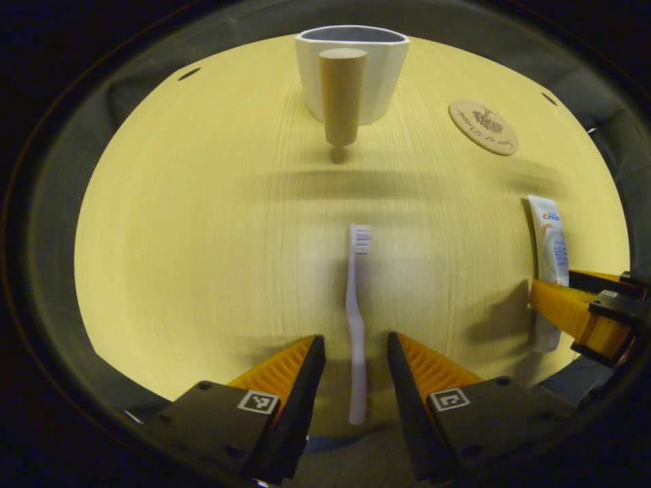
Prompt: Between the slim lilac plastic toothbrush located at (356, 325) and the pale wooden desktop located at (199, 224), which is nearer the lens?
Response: The nearer one is the slim lilac plastic toothbrush.

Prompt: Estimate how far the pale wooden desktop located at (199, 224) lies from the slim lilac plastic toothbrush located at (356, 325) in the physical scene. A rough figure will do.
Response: The distance is about 6 in.

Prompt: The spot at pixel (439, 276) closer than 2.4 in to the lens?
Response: No

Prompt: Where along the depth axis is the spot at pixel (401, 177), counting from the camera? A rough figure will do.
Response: Estimated at 6 in.

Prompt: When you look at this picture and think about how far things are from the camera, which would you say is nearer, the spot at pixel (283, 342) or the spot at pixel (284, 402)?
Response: Closer: the spot at pixel (284, 402)

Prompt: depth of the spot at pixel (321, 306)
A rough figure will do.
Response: Roughly 5 in.

